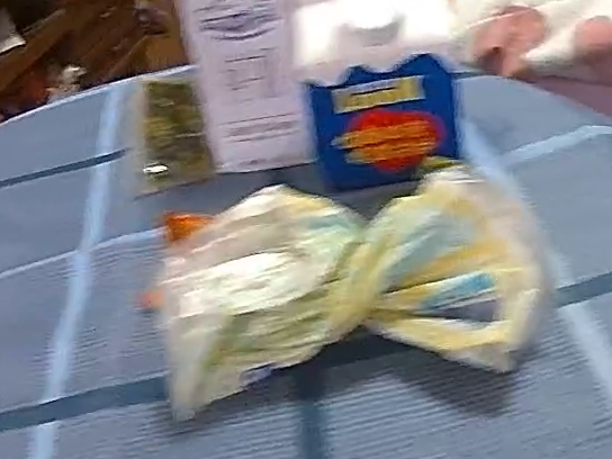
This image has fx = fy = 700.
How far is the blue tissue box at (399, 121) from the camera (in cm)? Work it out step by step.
True size ~ 7.1 cm
Edges: (314, 142), (458, 108)
Size in the image = sqrt((458 - 314)**2 + (142 - 108)**2) = 148 px
Depth = focal length * true size / size in the image = 700 * 7.1 / 148 = 33.6 cm
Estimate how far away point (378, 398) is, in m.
0.24
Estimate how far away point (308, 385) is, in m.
0.25
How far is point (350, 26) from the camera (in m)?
0.29
